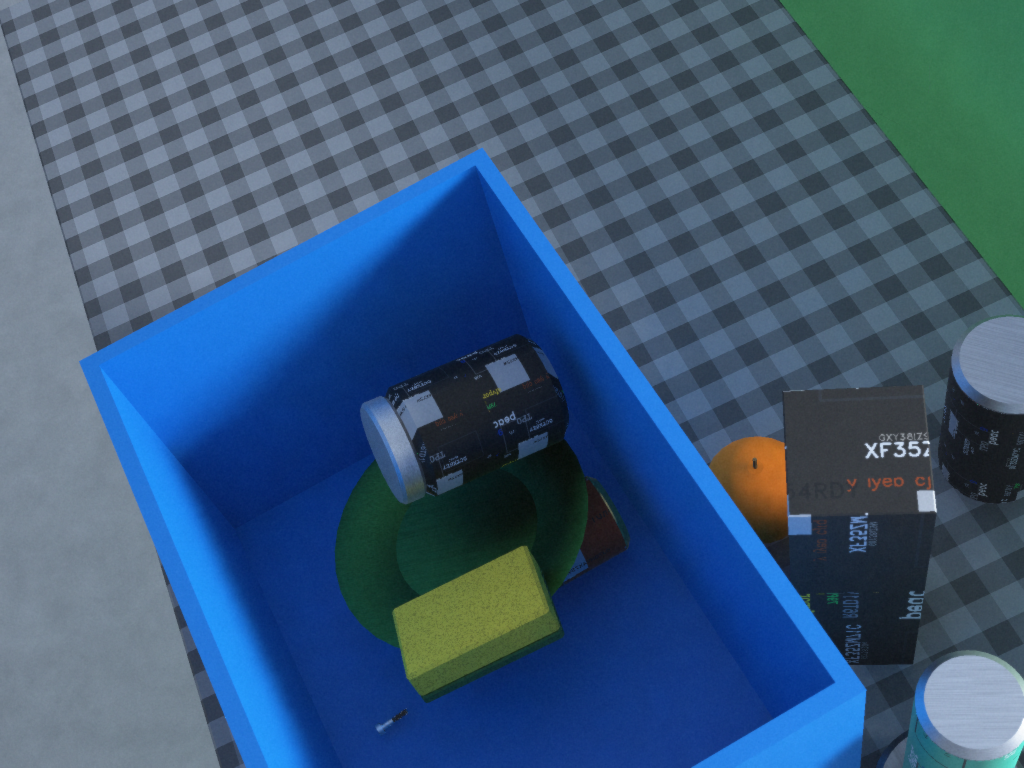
Is the separation between the box located at (861, 515) and the camera under 1000 mm? Reply YES or NO.
YES.

distance camera the sponge located at (476, 624)
Reply in plain English.
Around 781 mm.

What's the depth of the jar located at (466, 418) in this frame? Reply in plain English.
It's about 804 mm away.

